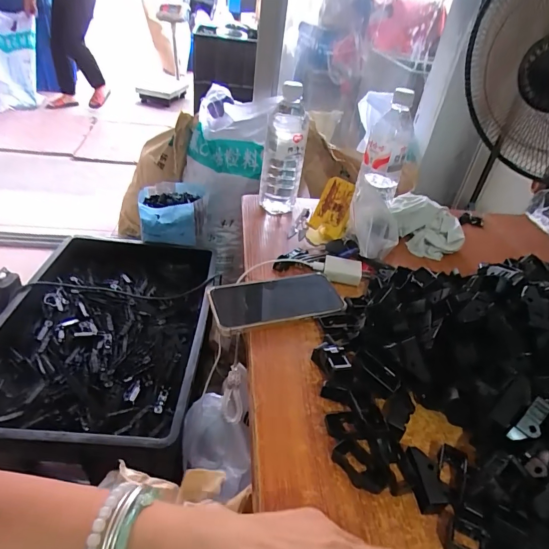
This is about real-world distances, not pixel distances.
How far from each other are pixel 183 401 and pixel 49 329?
1.249ft

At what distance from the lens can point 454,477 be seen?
1.157ft

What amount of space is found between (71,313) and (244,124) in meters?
0.72

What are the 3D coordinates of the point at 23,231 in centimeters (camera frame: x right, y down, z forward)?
(-101.5, -17.4, 159.4)

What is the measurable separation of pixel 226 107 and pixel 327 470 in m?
1.21

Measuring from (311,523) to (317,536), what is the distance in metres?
0.01

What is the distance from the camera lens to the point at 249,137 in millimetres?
1212

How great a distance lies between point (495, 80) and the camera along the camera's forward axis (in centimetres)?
121.6

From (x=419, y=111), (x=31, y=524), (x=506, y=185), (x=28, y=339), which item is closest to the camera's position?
(x=31, y=524)

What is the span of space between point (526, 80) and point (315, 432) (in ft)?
2.18

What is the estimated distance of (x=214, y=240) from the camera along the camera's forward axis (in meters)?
1.27

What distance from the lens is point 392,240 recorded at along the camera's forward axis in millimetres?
575

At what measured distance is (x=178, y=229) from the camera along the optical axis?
1087mm

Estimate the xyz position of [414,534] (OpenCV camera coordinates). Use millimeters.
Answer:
(109, 203, 308)

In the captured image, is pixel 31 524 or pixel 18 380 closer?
pixel 31 524

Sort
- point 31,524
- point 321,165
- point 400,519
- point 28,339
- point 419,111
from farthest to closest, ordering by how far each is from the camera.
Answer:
point 419,111, point 321,165, point 28,339, point 400,519, point 31,524

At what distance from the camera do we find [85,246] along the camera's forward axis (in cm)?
111.0

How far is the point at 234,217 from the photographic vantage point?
119.5cm

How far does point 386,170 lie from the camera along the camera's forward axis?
2.065ft

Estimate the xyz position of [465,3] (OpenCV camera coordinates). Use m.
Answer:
(0.592, -0.838, 1.221)

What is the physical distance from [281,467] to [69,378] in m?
0.59

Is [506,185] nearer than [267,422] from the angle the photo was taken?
No

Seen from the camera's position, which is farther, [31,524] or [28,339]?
[28,339]
